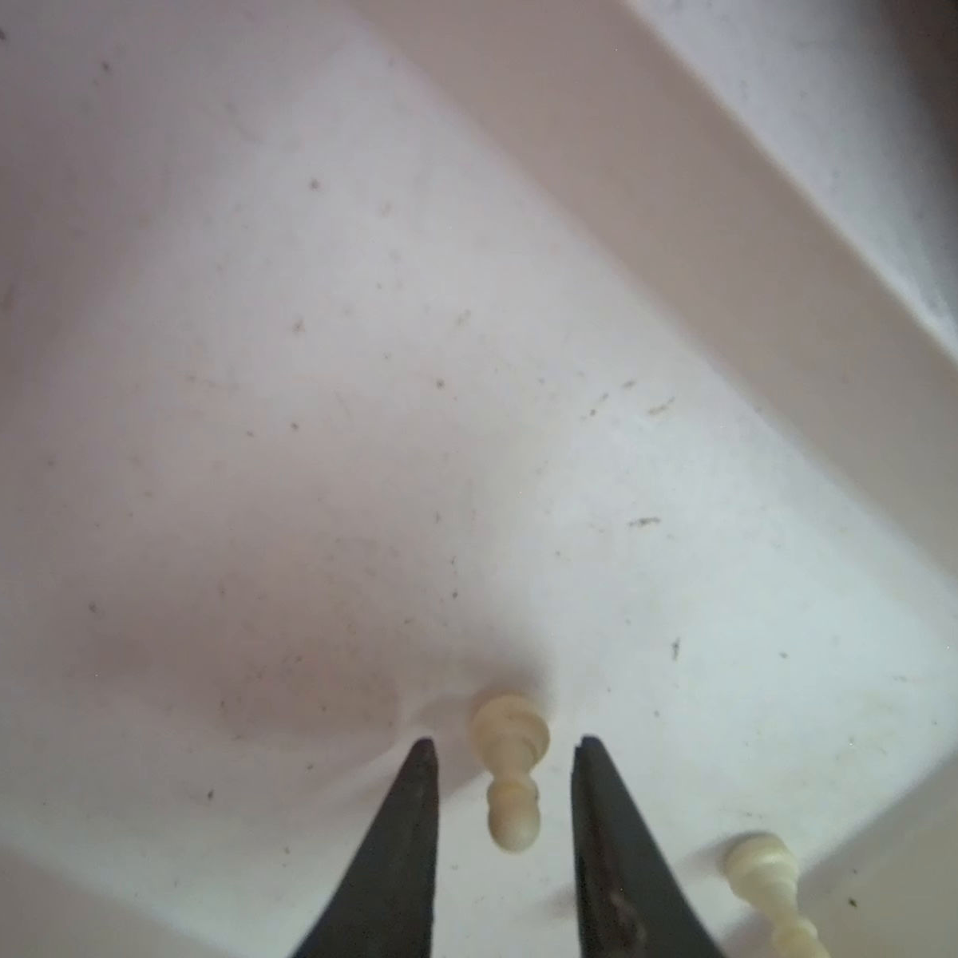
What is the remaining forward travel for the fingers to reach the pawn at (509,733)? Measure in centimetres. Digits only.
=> 0.9
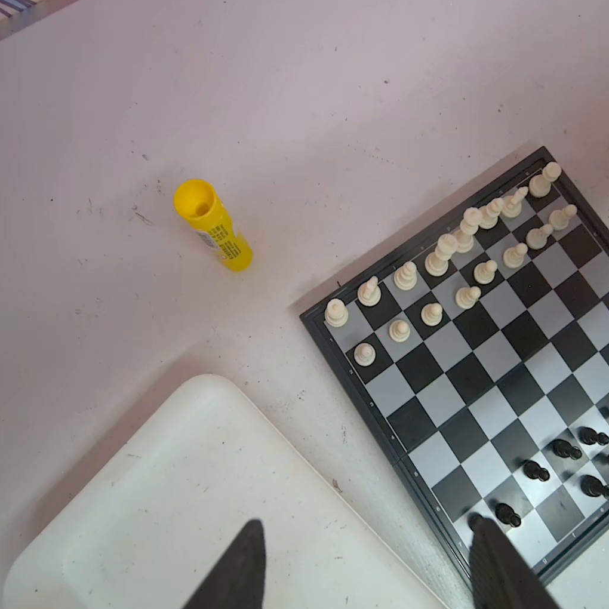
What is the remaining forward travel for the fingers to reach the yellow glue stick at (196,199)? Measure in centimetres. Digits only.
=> 18.7
